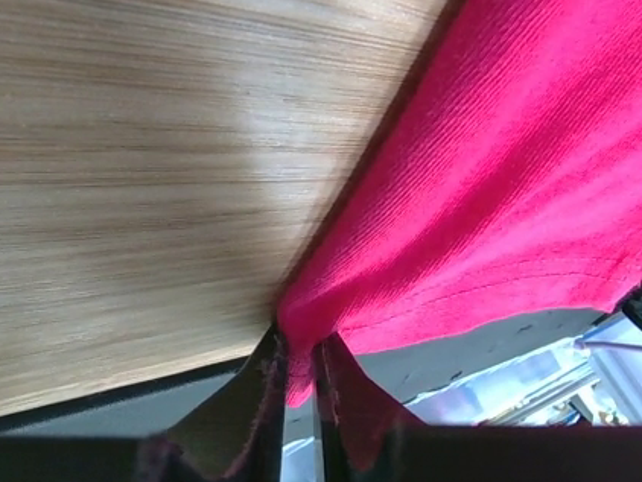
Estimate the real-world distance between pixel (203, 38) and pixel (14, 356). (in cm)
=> 6.8 cm
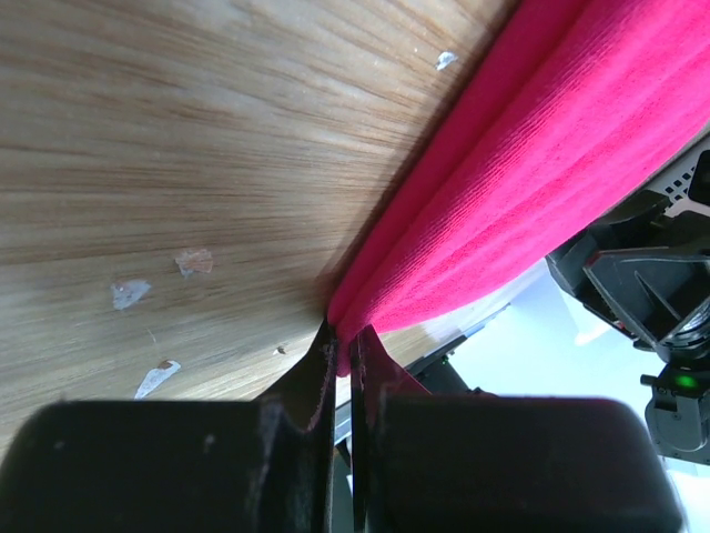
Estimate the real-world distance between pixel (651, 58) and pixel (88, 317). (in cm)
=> 12.5 cm
